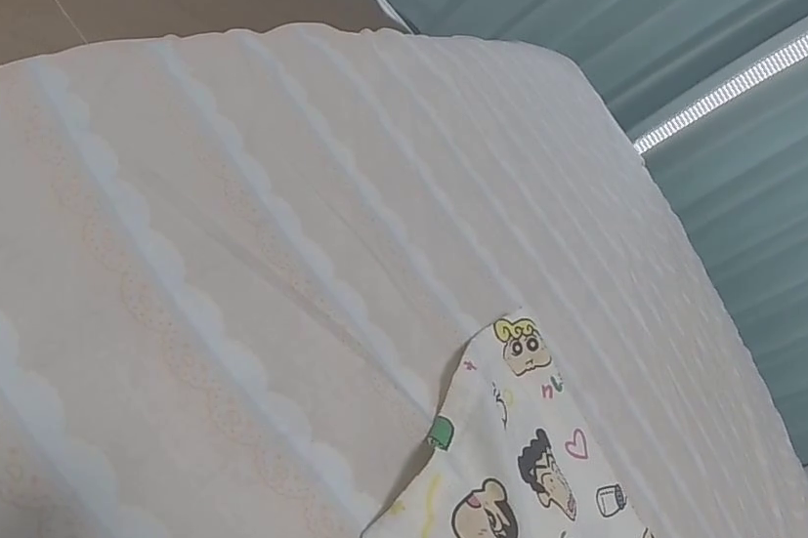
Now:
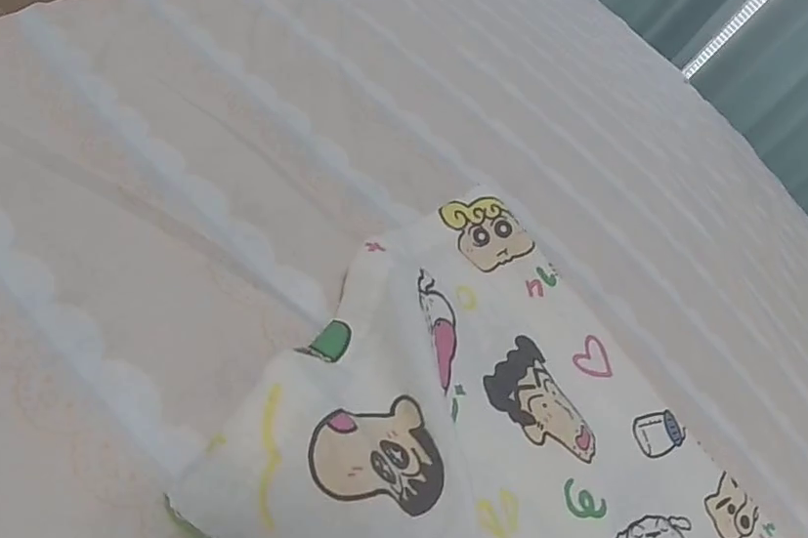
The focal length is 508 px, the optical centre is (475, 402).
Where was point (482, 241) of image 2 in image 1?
[517, 352]
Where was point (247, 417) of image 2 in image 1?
[408, 490]
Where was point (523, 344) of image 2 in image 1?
[540, 434]
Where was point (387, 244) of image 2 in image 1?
[475, 362]
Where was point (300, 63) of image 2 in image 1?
[392, 164]
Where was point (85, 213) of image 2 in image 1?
[275, 309]
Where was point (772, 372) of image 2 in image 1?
[679, 449]
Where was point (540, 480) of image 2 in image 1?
[547, 531]
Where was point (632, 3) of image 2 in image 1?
[608, 72]
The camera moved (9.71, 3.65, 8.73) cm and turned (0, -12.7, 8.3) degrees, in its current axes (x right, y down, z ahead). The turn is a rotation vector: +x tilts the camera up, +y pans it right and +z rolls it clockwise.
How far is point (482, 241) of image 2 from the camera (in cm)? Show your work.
Same point in image 1: (517, 352)
Lens distortion: small
Without the rotation = (517, 352) rotated by (0, 12.7, -8.3) degrees = (626, 336)
Disparity in x = 626 - 482 = 144 px
Pixels from centre = 626 - 475 = 151 px
Depth = (focal length * move right - pixels from centre * move ahead) / disparity = (508 * 9.71 - 151 * 8.73) / 144 = (4932.68 - 1318.23) / 144 = 3614.45 / 144 = 25.1 cm
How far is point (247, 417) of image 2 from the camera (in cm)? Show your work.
Same point in image 1: (408, 490)
Lens distortion: too large to triangulate
Estimated depth: about 14.8 cm
